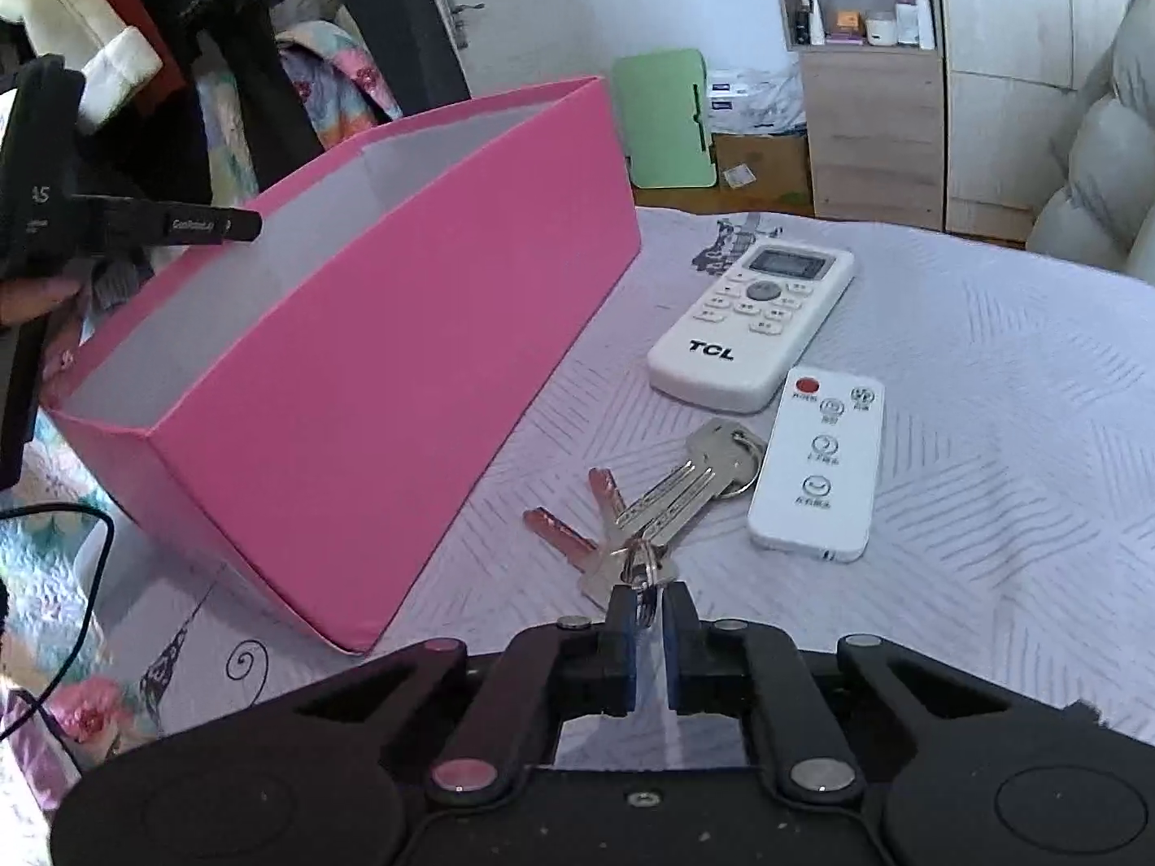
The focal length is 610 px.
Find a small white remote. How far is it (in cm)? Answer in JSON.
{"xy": [815, 492], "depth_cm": 19.4}
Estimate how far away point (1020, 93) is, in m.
1.249
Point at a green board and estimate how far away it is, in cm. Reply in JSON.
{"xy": [657, 89], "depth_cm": 205.1}
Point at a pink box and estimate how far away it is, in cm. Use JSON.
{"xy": [417, 280], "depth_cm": 18.6}
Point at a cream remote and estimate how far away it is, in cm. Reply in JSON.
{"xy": [725, 356], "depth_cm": 24.1}
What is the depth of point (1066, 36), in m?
1.042
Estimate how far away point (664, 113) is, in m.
2.118
